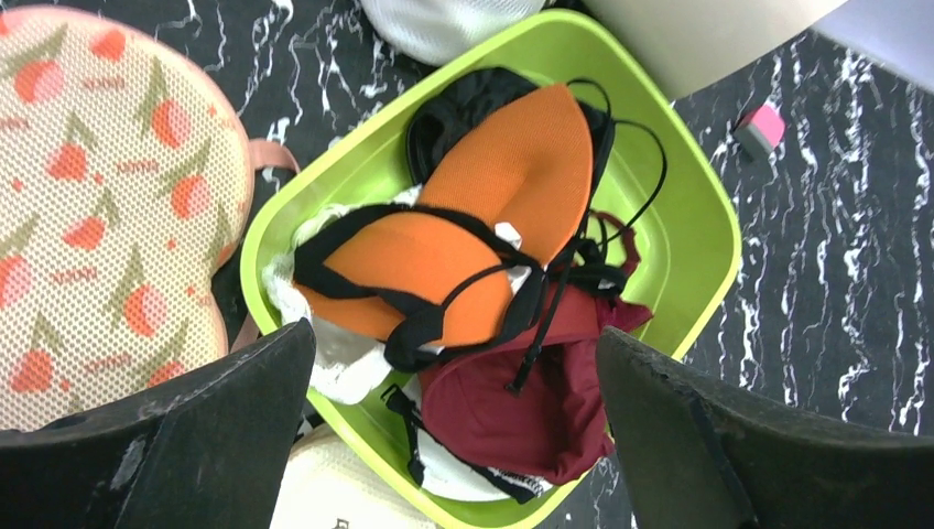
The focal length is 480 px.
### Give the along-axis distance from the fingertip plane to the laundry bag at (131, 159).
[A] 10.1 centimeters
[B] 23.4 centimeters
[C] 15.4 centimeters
[C] 15.4 centimeters

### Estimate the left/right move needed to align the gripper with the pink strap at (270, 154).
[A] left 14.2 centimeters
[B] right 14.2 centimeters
[A] left 14.2 centimeters

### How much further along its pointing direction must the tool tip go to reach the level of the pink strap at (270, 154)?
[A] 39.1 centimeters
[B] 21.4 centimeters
[B] 21.4 centimeters

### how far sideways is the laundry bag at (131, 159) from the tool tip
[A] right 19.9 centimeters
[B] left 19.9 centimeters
[B] left 19.9 centimeters

